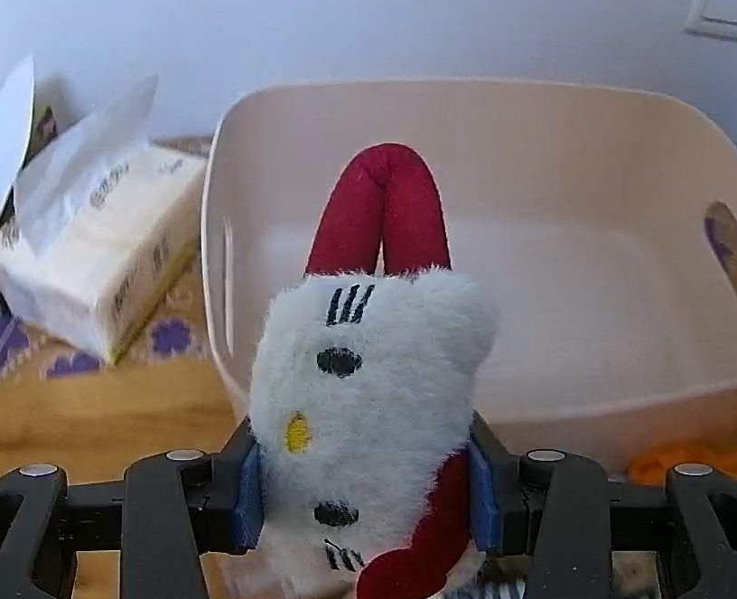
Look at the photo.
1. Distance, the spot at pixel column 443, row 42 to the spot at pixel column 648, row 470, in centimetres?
approx 34.0 centimetres
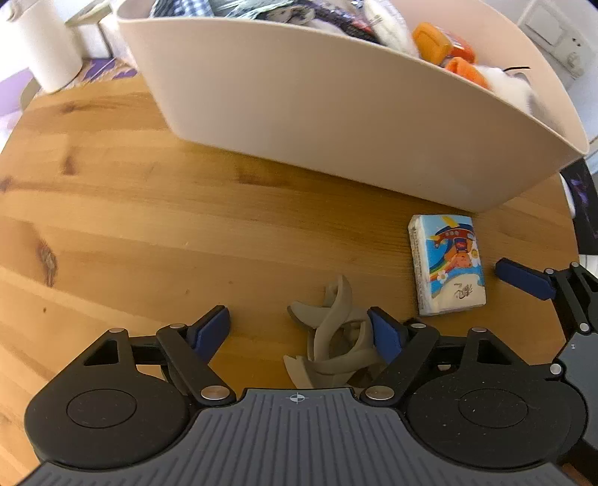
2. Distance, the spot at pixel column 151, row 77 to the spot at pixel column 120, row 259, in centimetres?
approx 12.7 centimetres
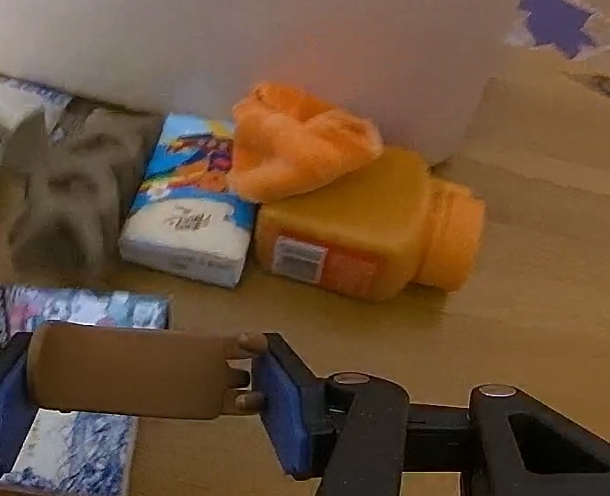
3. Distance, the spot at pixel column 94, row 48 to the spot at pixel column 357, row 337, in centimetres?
approx 15.3 centimetres
